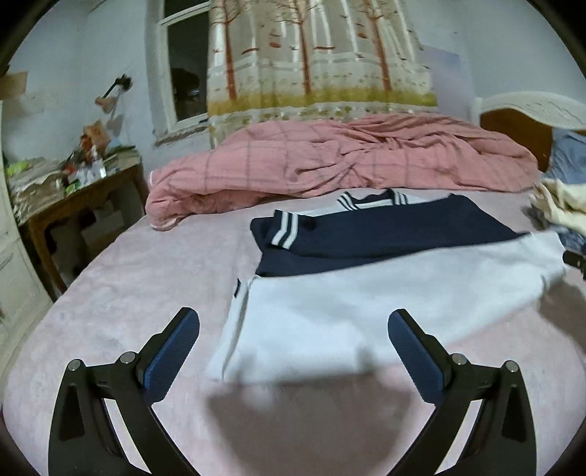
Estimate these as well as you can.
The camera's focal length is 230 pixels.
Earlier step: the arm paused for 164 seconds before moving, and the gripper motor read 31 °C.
Input: Guess how far pixel x=264, y=299 is from the lens. (Unit: mm) Tell me briefly.
Output: Pixel x=264, y=299 appears at a camera distance of 270 millimetres.
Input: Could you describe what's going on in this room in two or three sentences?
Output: A long-sleeved garment is spread out on a bed, with bunched-up bedding behind it. Black gripper fingers reach in from the lower edge of the view. Behind the bed are a patterned curtain and a window, and a cluttered wooden table stands off to the left.
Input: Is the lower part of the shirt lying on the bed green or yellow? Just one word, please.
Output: White
Input: Report the depth value at pixel x=431, y=309. (Unit: mm) Tell me briefly.
Output: The z-distance from the camera to pixel x=431, y=309 is 218 millimetres.
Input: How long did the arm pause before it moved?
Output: The arm paused for 164 seconds.
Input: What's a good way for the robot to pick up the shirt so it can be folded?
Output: Pinch both shoulders and lift gently.
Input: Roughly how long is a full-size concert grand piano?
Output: About 2.7 metres
Input: Between pixel x=350, y=325 and the point at pixel x=348, y=160, how much farther out is the latter, in mm? Use a full sentence.
Output: The point at pixel x=348, y=160 sits deeper in the scene than pixel x=350, y=325, by 449 millimetres.
